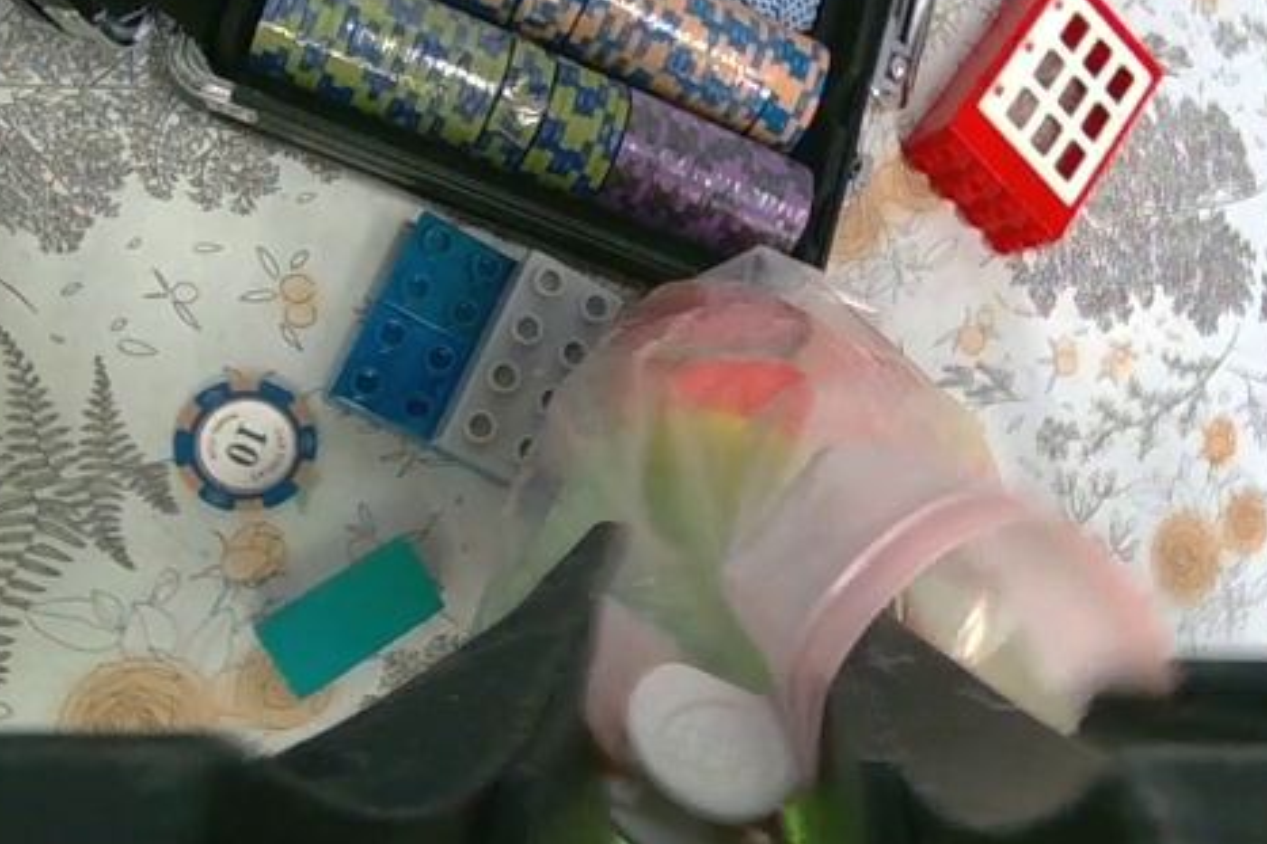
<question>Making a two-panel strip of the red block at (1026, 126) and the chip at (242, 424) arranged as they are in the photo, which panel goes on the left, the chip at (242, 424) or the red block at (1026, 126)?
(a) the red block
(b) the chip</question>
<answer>b</answer>
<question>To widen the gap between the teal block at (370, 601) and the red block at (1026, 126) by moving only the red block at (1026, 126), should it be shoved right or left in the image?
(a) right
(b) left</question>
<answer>a</answer>
